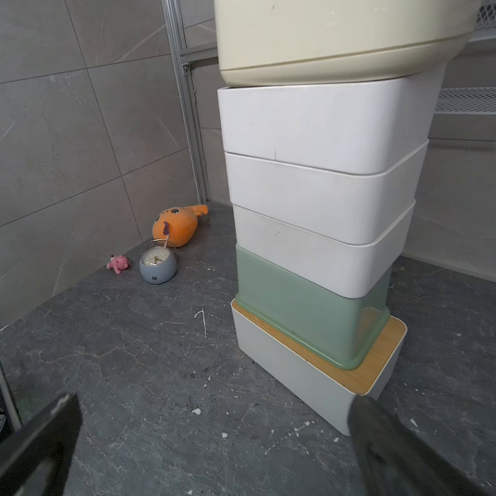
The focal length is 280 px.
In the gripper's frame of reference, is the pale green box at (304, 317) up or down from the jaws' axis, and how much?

Down by 13.4 cm

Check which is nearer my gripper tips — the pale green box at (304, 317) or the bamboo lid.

The pale green box

